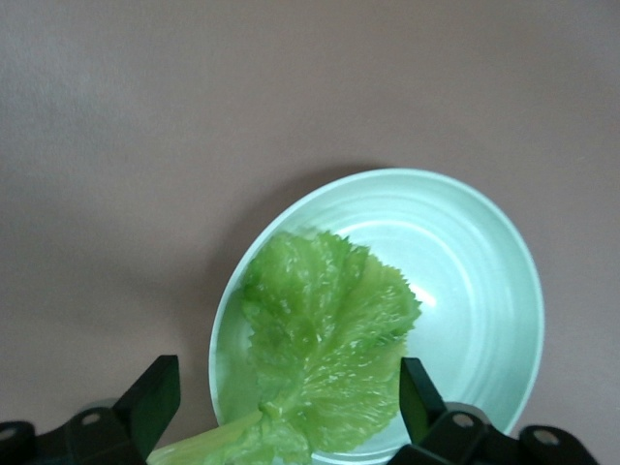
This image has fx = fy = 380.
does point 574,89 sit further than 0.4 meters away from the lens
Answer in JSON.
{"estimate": false}
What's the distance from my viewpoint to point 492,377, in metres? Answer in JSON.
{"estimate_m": 0.243}
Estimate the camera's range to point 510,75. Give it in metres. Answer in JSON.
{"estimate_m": 0.233}
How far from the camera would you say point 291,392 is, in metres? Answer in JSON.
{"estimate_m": 0.169}
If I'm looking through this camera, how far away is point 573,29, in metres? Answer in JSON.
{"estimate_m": 0.241}
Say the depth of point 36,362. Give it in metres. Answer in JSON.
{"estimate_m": 0.185}
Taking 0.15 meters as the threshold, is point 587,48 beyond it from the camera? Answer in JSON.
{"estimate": true}
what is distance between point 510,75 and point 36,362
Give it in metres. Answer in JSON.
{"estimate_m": 0.312}
